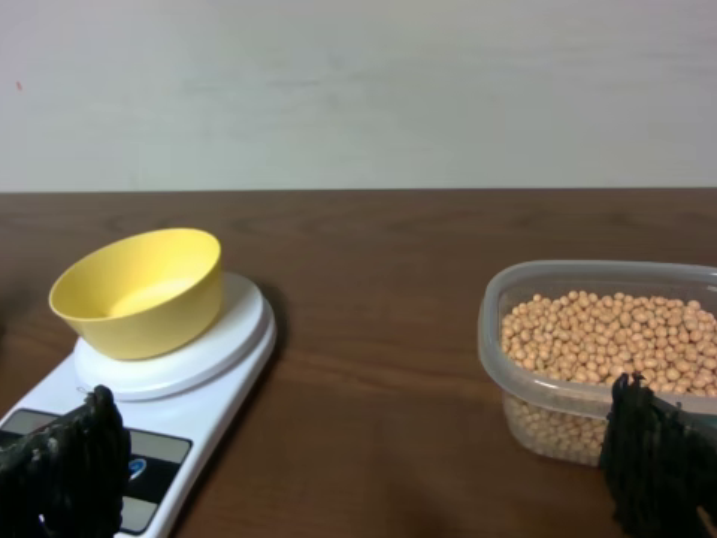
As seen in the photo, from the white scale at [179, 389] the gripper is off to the right.
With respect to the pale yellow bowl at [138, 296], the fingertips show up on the right side of the frame.
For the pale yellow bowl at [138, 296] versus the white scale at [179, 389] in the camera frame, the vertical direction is up.
